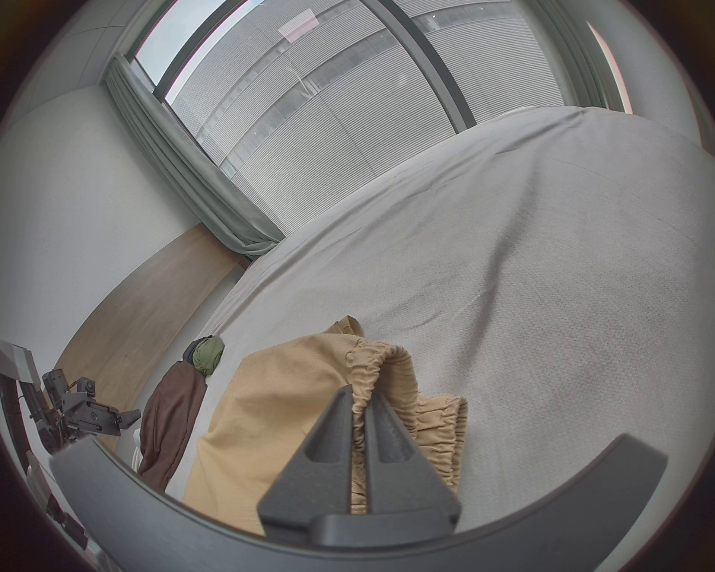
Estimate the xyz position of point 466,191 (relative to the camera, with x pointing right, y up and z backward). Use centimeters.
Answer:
(17.2, 14.9, -25.9)

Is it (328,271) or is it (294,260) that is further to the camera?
(294,260)

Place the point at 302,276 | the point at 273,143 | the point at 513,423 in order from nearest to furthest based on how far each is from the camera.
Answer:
the point at 513,423 → the point at 302,276 → the point at 273,143

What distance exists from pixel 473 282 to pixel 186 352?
706mm

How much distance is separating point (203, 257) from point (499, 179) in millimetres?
1391

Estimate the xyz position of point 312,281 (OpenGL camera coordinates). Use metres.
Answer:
(-0.082, 0.009, -0.353)

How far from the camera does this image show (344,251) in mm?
366

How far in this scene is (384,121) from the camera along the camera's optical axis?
861mm

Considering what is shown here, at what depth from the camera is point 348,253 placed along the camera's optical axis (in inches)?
13.74

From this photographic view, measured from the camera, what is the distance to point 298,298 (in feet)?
1.114

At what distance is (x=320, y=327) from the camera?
9.27 inches

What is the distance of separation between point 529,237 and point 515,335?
0.100 meters

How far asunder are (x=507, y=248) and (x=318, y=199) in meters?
1.197

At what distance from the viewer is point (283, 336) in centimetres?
27.4

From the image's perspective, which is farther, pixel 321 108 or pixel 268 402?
pixel 321 108

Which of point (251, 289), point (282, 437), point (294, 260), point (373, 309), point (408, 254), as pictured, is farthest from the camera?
point (251, 289)

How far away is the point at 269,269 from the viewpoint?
2.362 feet

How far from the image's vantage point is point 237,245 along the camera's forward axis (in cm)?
112.7

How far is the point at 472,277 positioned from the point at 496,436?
0.118 meters

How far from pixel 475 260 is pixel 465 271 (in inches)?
0.60

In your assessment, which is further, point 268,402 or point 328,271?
point 328,271

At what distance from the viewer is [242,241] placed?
114.1 cm

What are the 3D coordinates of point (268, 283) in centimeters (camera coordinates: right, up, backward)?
(-26.6, 0.8, -54.8)
